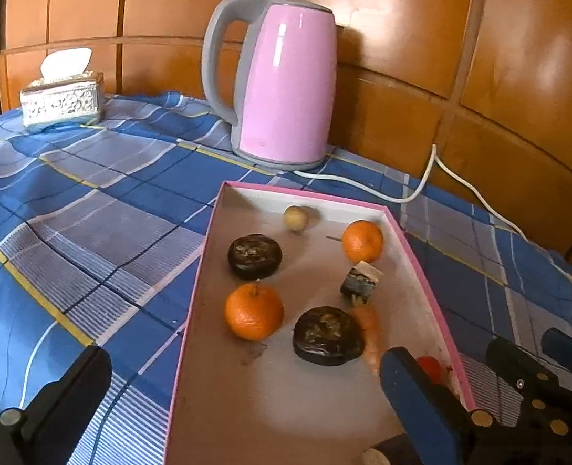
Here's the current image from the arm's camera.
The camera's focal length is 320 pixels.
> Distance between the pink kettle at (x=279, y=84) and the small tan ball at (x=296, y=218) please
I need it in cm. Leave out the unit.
19.3
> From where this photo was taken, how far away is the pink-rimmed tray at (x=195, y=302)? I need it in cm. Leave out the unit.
20.2
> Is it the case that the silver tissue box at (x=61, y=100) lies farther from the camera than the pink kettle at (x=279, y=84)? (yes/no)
Yes
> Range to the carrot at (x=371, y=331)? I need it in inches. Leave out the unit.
8.7
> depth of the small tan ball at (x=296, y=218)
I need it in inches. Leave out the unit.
12.7
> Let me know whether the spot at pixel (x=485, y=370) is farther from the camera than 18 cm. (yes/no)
Yes
